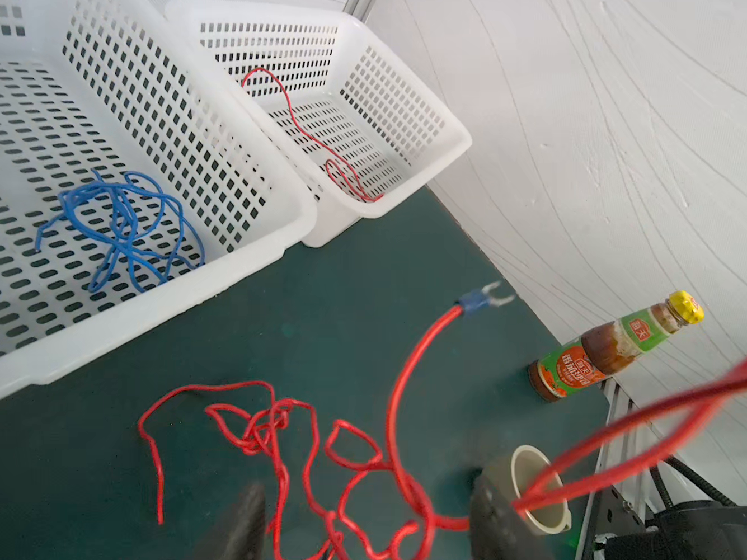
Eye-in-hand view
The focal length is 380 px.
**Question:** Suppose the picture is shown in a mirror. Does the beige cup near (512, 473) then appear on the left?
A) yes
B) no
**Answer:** A

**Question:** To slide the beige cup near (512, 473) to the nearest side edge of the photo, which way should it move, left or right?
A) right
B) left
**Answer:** A

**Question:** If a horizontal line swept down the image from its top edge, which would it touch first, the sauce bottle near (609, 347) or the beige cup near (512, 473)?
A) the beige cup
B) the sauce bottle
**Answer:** B

